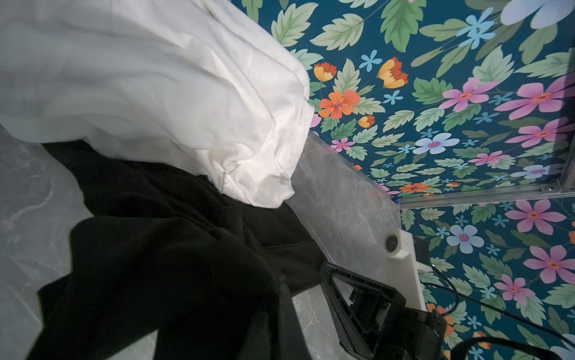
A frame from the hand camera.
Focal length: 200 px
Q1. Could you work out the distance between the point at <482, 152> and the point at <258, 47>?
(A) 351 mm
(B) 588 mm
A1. (B) 588 mm

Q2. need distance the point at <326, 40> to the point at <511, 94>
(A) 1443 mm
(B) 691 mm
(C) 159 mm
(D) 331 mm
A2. (D) 331 mm

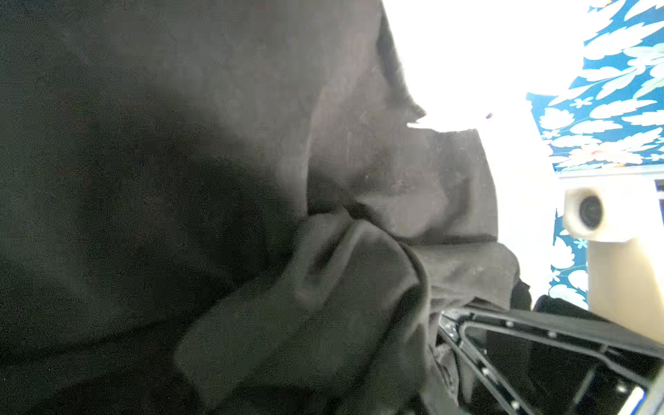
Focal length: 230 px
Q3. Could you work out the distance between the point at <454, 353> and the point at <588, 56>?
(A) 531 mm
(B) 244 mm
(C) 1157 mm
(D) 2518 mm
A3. (A) 531 mm

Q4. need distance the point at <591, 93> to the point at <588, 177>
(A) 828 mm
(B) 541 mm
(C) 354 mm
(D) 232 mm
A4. (C) 354 mm

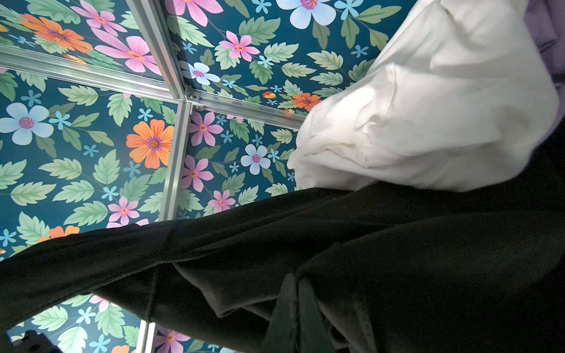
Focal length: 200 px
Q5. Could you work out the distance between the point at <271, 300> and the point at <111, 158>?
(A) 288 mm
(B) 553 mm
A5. (B) 553 mm

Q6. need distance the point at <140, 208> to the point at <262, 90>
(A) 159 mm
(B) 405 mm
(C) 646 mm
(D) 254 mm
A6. (B) 405 mm

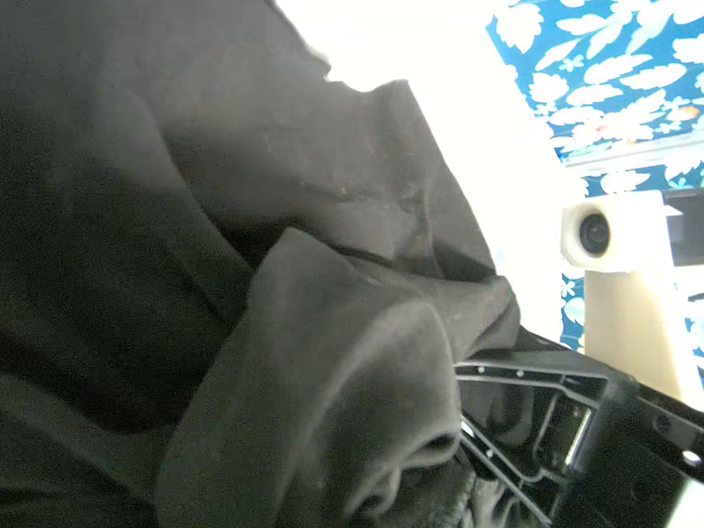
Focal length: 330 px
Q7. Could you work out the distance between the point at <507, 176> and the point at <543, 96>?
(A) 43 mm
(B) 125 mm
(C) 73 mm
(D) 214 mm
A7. (D) 214 mm

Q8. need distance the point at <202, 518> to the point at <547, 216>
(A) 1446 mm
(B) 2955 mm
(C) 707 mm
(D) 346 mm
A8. (C) 707 mm

